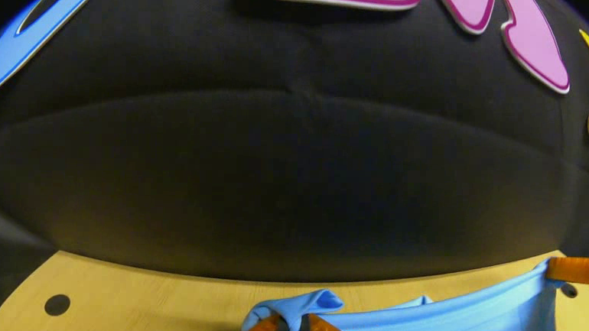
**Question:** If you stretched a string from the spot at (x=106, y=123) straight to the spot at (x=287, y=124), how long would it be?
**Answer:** 152 millimetres.

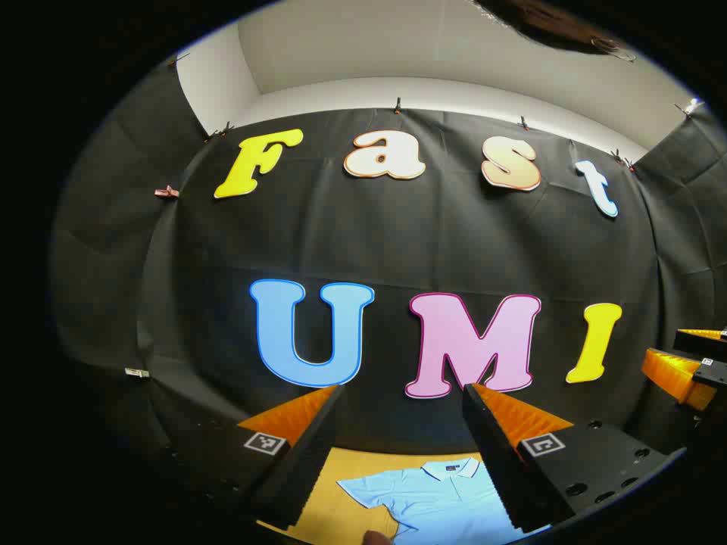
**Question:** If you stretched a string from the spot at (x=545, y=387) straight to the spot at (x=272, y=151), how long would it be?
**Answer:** 1177 millimetres.

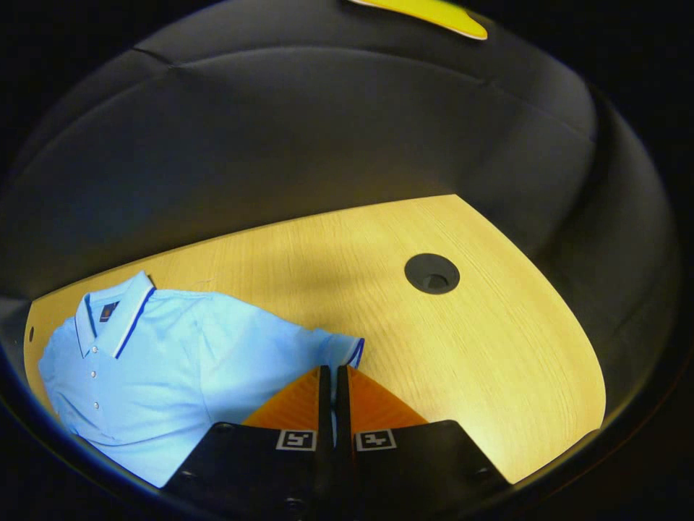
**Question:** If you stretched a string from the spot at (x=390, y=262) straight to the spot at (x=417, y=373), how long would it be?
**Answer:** 118 millimetres.

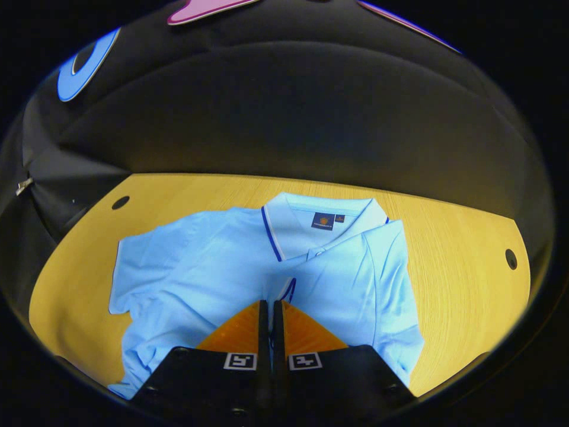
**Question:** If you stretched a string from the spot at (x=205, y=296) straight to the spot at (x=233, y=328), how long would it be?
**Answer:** 82 millimetres.

